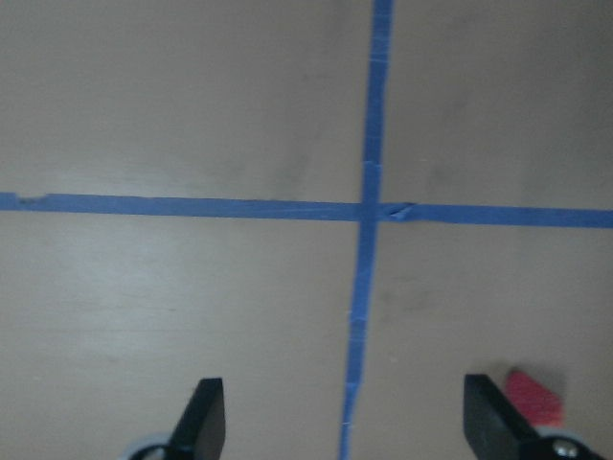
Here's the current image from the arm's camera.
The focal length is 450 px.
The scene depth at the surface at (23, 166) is 23.7 centimetres.
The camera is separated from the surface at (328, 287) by 24.9 centimetres.
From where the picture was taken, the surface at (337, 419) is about 26.7 centimetres away.
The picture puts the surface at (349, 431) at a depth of 26.9 centimetres.
